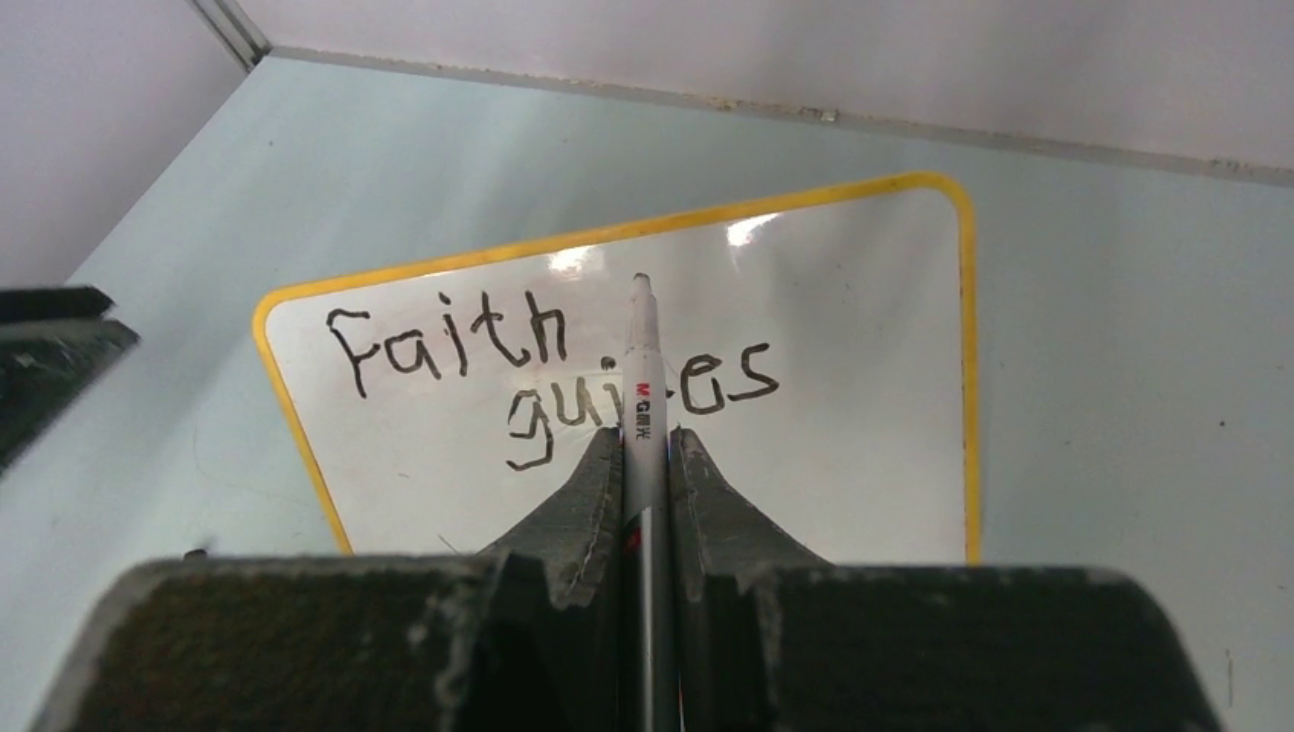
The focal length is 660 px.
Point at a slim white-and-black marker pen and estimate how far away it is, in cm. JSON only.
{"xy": [649, 679], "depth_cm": 9.1}
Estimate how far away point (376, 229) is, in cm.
53.4
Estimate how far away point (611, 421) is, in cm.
28.3
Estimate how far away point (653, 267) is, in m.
0.259
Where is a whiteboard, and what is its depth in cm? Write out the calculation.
Location: (443, 362)
Endpoints: (273, 381), (973, 366)
Span in pixels = sqrt((973 - 273)^2 + (381 - 366)^2) = 700 px
Real span: about 29.8 cm
Depth = focal length * real span / span in pixels = 660 * 29.8 / 700 = 28.1 cm
